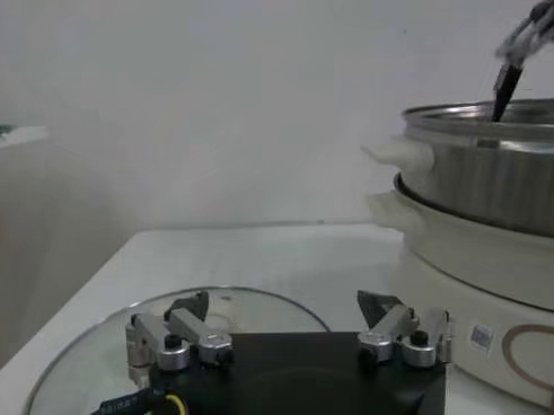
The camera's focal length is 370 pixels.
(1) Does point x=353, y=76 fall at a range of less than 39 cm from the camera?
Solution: nope
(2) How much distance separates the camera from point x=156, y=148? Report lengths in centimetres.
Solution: 65.6 cm
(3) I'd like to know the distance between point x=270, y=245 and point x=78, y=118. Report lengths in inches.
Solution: 15.9 in
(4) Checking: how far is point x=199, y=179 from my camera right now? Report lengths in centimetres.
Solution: 67.3 cm
